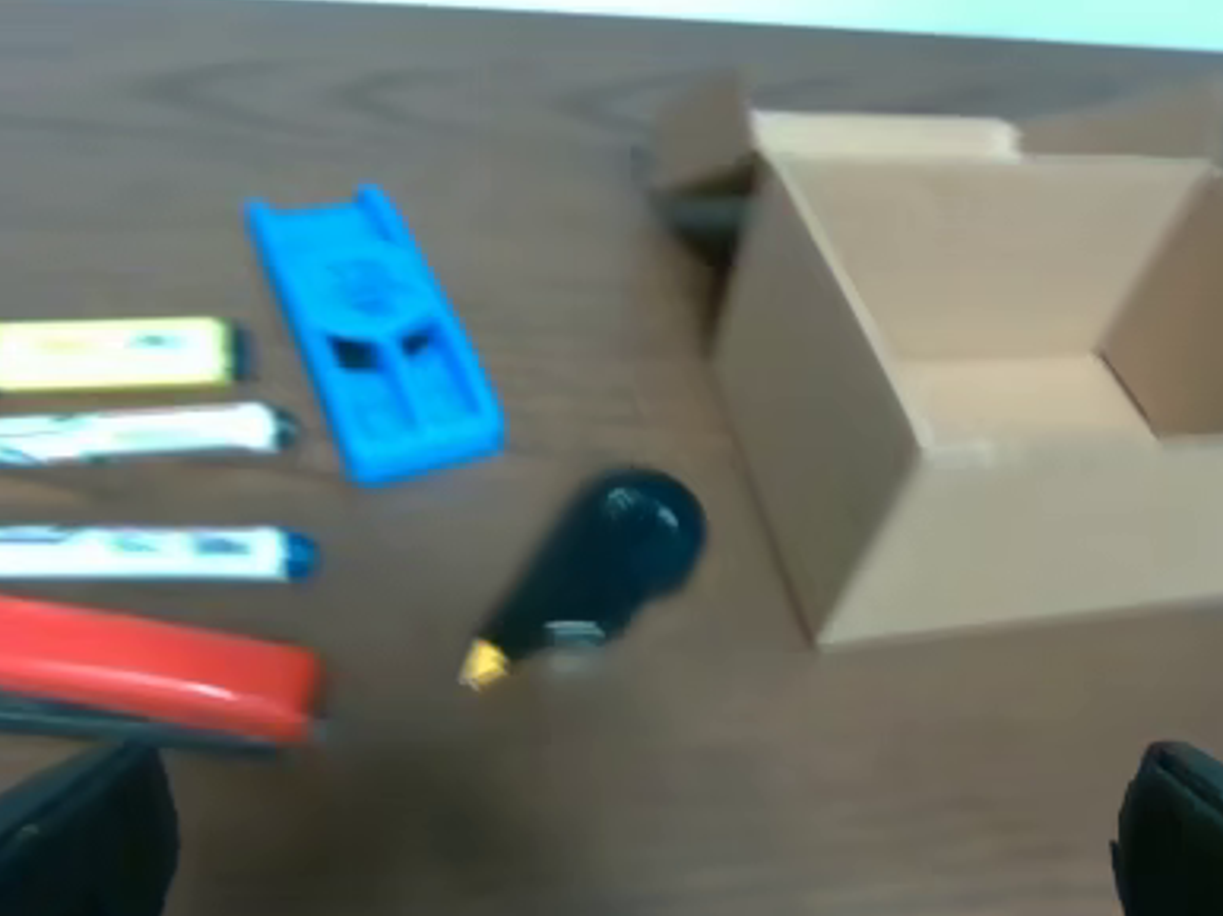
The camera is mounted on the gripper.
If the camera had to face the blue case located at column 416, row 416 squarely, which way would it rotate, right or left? left
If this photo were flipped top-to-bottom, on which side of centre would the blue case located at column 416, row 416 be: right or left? left
